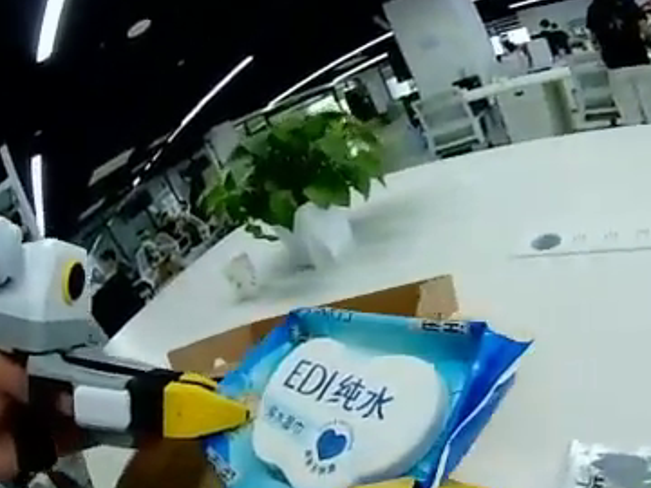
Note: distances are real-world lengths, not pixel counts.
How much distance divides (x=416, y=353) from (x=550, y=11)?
6.69m

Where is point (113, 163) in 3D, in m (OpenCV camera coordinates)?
(-3.508, -1.384, 5.455)

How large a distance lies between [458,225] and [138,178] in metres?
6.25

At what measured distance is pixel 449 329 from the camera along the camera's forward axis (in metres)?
0.14

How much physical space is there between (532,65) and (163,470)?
19.050ft

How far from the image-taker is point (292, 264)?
88.0cm

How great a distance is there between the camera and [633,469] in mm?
146

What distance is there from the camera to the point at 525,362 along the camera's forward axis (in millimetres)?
284

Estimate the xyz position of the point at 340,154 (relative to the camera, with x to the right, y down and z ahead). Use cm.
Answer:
(2.2, -15.8, 66.8)

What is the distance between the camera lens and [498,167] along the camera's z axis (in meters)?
0.82

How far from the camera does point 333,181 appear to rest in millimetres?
693

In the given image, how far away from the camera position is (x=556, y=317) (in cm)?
31.0

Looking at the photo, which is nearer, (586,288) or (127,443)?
(127,443)

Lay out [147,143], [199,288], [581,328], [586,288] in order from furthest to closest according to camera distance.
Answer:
[147,143] → [199,288] → [586,288] → [581,328]

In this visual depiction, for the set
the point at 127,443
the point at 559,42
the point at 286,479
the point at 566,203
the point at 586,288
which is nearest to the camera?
the point at 286,479

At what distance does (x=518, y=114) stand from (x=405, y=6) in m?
3.34

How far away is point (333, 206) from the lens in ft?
2.56

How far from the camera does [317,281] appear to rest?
0.71 meters

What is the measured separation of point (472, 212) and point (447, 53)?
204.71 inches

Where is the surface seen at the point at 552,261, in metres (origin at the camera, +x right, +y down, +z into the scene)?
(0.264, 0.015, 0.393)

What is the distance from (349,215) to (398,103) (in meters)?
5.27

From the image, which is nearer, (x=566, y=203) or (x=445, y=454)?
(x=445, y=454)

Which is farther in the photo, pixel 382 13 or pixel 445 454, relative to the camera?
pixel 382 13
